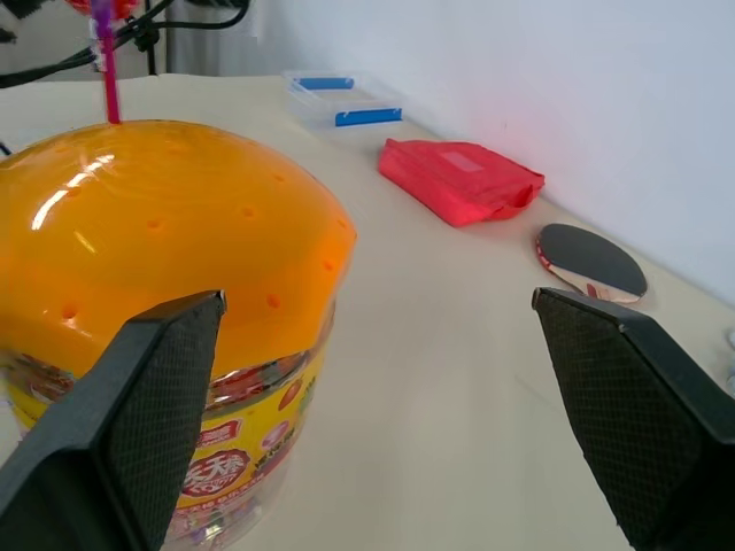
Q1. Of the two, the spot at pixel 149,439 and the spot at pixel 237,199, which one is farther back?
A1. That would be the spot at pixel 237,199.

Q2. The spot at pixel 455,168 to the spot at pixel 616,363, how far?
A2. approx 61.3 centimeters

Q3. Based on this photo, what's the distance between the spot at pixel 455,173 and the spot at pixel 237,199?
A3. I get 52.3 centimeters.

